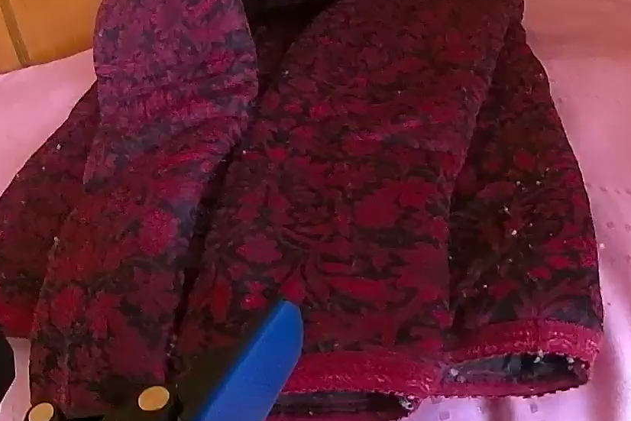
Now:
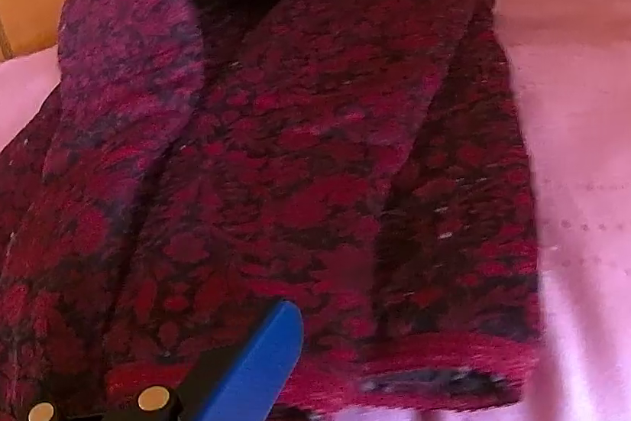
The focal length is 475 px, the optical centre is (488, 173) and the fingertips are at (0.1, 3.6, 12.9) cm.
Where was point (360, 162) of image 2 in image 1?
[424, 167]
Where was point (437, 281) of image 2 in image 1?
[510, 275]
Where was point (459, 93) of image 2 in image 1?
[504, 104]
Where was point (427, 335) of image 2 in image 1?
[504, 324]
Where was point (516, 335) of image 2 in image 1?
[585, 321]
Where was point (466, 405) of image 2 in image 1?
[535, 390]
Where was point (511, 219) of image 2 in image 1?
[570, 218]
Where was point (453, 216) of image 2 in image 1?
[516, 216]
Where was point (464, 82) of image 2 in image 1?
[506, 93]
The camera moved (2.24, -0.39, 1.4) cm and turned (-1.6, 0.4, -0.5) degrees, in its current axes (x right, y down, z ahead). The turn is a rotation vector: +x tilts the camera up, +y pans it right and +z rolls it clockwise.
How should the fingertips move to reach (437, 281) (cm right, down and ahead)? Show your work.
In image 1: (510, 275)
Lens distortion: small
Without the rotation = (510, 275) rotated by (1.6, -0.4, 0.5) degrees = (506, 261)
Disparity in x = 506 - 437 = 69 px
Pixels from centre = 506 - 488 = 18 px
Depth = (focal length × move right - pixels from centre × move ahead) / disparity = (475 × 2.24 - 18 × 1.4) / 69 = (1064 - 25.2) / 69 = 1038.8 / 69 = 15.1 cm
Right of the camera = (x - centre x) × depth / focal length = (437 - 488) × 15.1 / 475 = -1.6 cm
Down from the camera = (y - centre y) × depth / focal length = (281 - 173) × 15.1 / 475 = 3.4 cm
Offset = (right, down, depth) - fingertips = (-1.6, 3.4, 15.1) - (0.1, 3.6, 12.9) = (-1.7, -0.2, 2.2) cm
Is that point where the fingertips would close? no
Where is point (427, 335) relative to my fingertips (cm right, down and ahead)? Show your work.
In image 1: (504, 324)
Lens distortion: small
Without the rotation = (504, 324) rotated by (1.6, -0.4, 0.5) degrees = (499, 310)
Disparity in x = 499 - 427 = 72 px
Pixels from centre = 499 - 488 = 11 px
Depth = (focal length × move right - pixels from centre × move ahead) / disparity = (475 × 2.24 - 11 × 1.4) / 72 = (1064 - 15.4) / 72 = 1048.6 / 72 = 14.6 cm
Right of the camera ≈ -1.9 cm
Down from the camera ≈ 5.3 cm
Offset = (right, down, depth) - fingertips = (-1.9, 5.3, 14.6) - (0.1, 3.6, 12.9) = (-2.0, 1.7, 1.7) cm
Is that point where the fingertips would close? no
